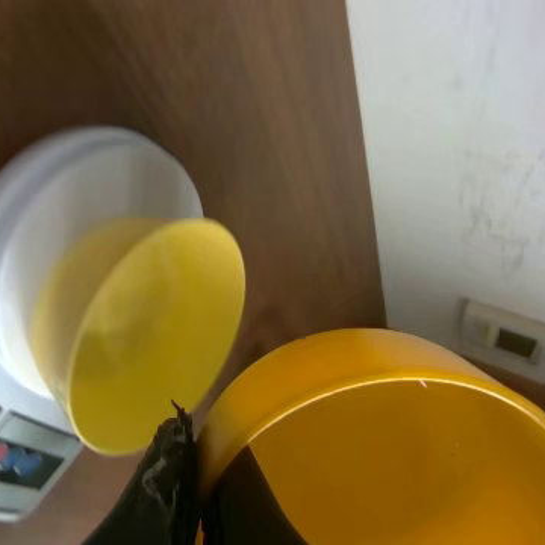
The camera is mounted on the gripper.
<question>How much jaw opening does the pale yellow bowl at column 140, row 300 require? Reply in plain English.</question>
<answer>The breadth of the pale yellow bowl at column 140, row 300 is about 11.3 centimeters.</answer>
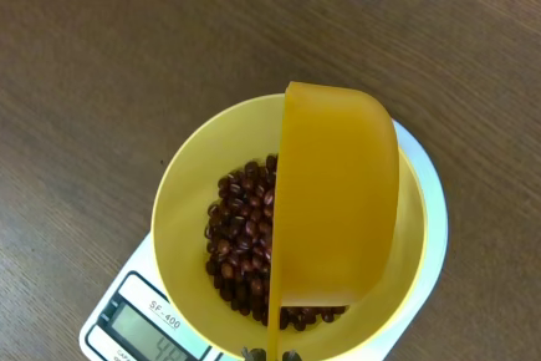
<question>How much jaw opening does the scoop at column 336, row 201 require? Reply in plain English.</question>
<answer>The breadth of the scoop at column 336, row 201 is about 3.2 centimeters.</answer>
